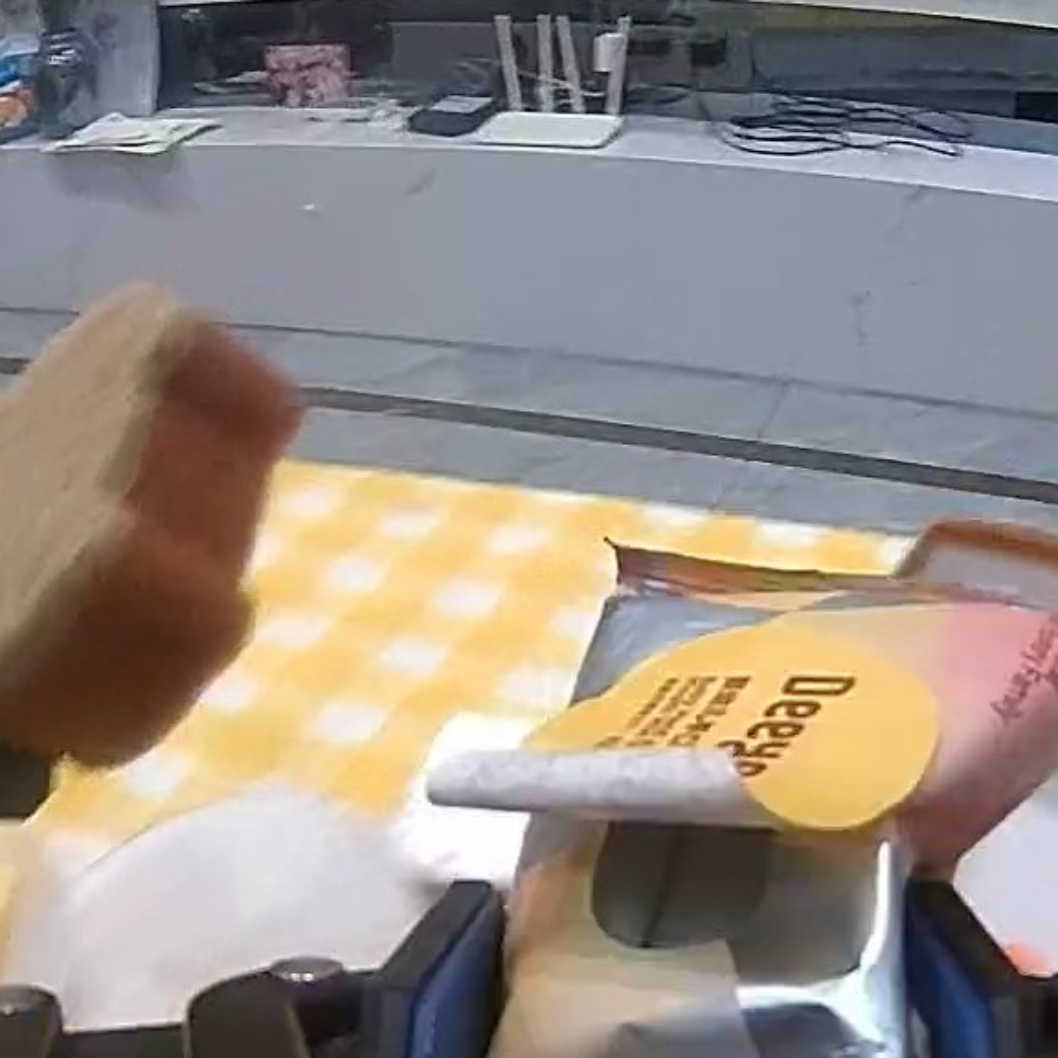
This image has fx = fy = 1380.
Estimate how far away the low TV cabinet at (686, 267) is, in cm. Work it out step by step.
Actual span: about 32.1 cm
Opposite edges: (675, 368), (701, 140)
Span in the image = sqrt((701 - 675)^2 + (368 - 140)^2) = 229 px
Depth = focal length * actual span / span in the image = 1380 * 32.1 / 229 = 193.4 cm
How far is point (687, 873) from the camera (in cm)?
12.5
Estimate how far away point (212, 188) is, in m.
1.962
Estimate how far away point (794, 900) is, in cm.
12.0
